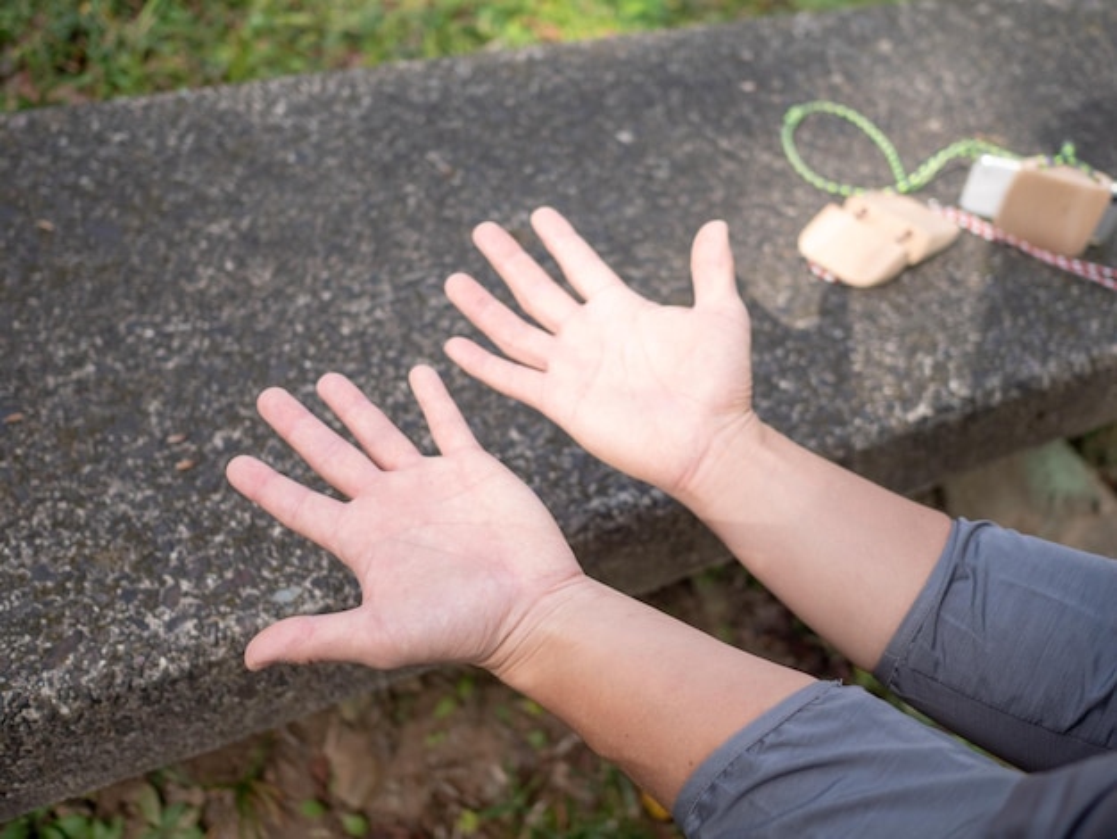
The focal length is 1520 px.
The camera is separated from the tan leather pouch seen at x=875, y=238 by 1.004 metres.
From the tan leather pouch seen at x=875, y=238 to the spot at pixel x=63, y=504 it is 0.537 metres.
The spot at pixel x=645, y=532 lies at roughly 0.888 metres from the camera.
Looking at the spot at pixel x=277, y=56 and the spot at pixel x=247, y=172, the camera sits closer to the spot at pixel x=247, y=172.
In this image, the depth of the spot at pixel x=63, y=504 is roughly 0.838 metres.
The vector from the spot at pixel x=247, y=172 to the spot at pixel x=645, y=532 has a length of 0.378 metres.
